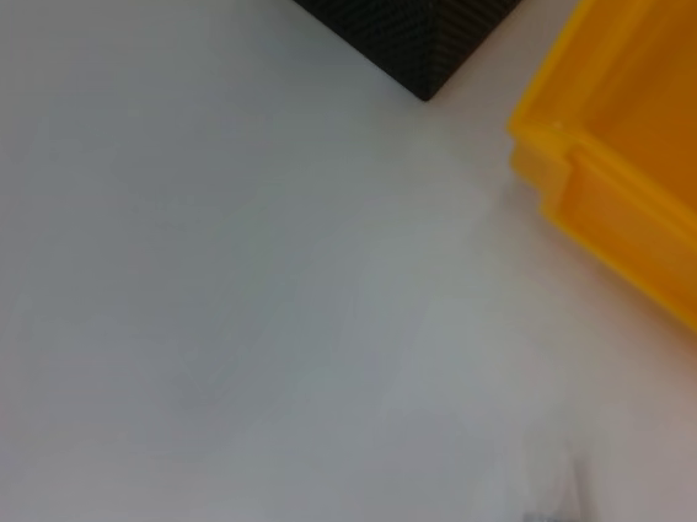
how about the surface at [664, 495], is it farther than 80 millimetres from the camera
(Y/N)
Y.
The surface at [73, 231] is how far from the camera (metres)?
Approx. 0.22 metres.
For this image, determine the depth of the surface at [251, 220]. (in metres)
Approx. 0.22 metres.
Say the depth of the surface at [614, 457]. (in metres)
Approx. 0.20 metres.
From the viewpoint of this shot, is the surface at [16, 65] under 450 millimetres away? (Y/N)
Y.
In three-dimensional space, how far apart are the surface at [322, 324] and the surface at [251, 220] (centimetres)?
Approx. 4 centimetres.
